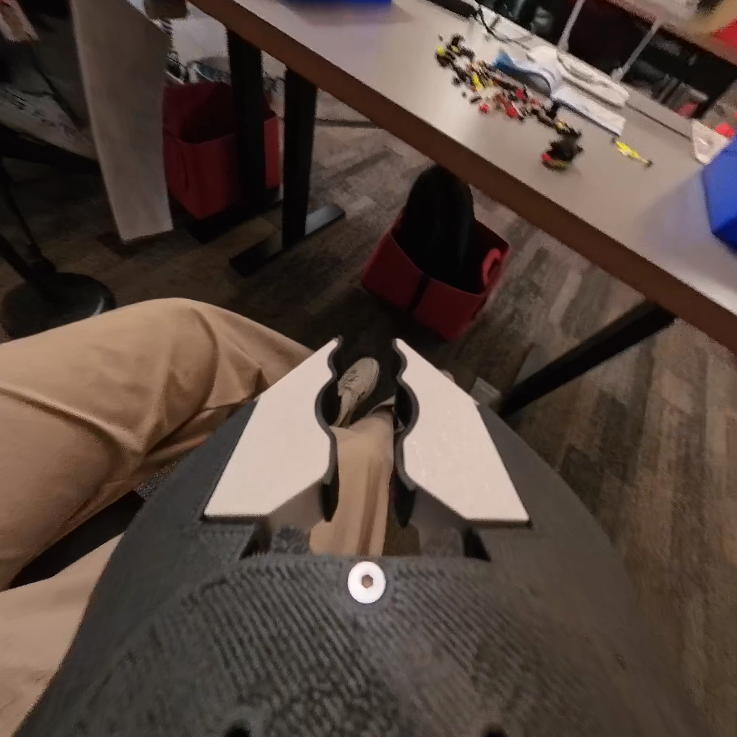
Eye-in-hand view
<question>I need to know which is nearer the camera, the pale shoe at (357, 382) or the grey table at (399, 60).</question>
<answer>grey table</answer>
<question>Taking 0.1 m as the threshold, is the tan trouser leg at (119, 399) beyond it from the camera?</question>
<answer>yes</answer>
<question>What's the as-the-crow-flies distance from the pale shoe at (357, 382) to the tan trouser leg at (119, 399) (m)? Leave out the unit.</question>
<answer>0.620</answer>
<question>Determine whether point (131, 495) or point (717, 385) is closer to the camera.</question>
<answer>point (131, 495)</answer>
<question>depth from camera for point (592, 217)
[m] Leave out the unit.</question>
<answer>0.355</answer>
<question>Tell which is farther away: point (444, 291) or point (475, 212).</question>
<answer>point (475, 212)</answer>
